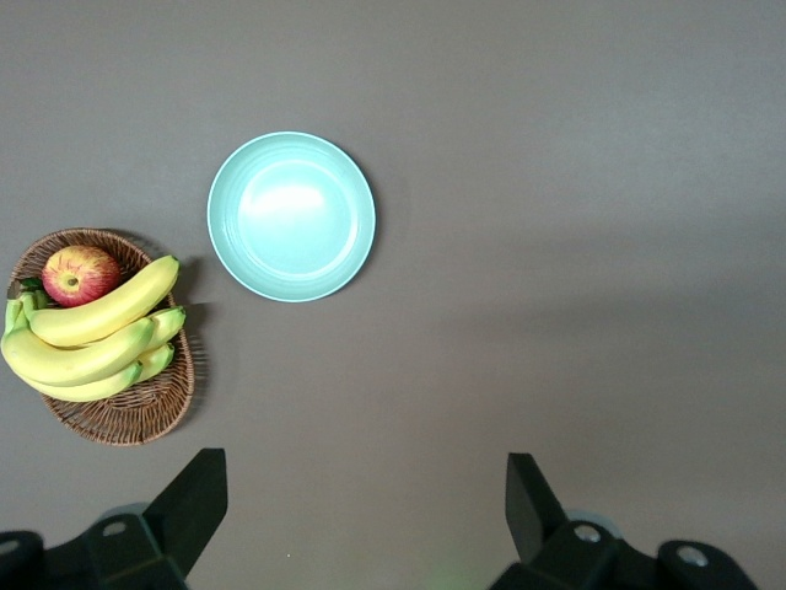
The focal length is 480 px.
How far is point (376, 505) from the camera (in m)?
0.655
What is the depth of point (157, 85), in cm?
55.5
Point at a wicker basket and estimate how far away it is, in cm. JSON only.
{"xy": [128, 412], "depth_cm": 62.1}
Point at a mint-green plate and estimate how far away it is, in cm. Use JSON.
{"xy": [291, 216], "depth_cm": 57.7}
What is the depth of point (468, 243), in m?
0.587
